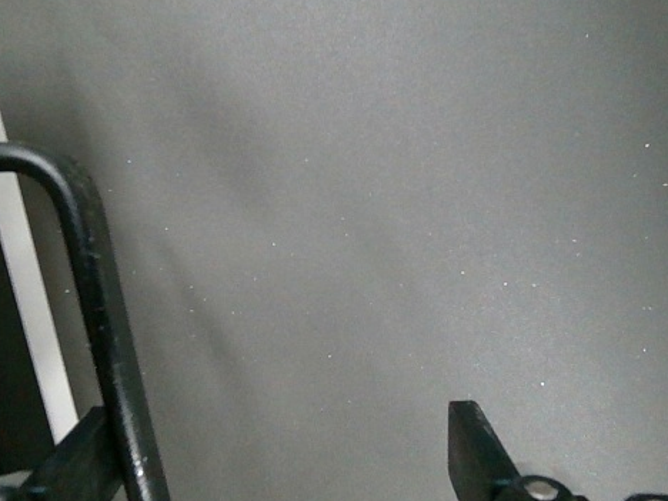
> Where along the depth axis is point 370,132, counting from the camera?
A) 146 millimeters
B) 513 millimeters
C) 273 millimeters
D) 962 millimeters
C)
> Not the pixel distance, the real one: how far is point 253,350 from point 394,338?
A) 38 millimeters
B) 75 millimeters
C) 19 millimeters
B)
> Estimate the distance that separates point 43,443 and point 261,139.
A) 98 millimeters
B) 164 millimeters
B)
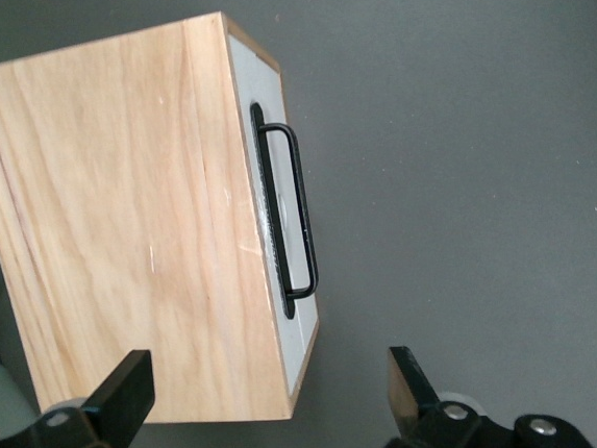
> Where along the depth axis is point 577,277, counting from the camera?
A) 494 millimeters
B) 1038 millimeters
A)
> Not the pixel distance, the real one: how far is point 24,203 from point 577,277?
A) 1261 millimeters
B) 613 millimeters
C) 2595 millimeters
B)
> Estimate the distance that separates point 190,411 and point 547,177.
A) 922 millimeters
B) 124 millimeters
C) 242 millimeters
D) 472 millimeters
D)
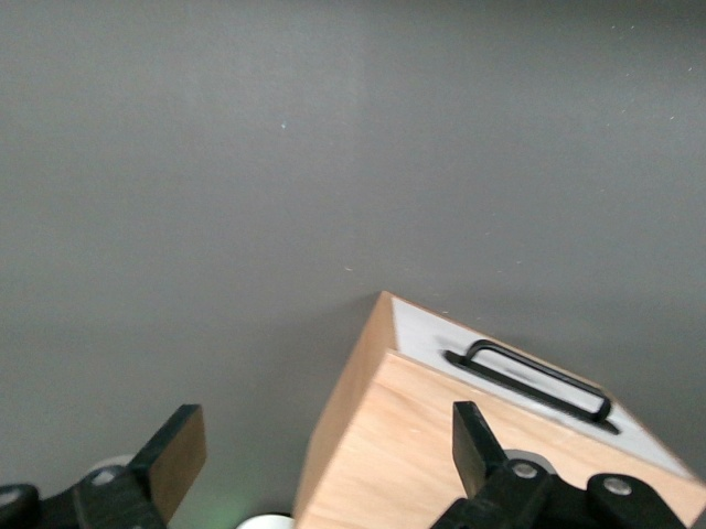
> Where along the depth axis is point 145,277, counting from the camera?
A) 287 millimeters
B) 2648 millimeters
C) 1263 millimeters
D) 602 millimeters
D)
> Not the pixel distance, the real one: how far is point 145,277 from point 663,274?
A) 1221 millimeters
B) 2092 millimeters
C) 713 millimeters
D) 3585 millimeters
C)
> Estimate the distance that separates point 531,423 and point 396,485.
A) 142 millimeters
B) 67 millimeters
A)
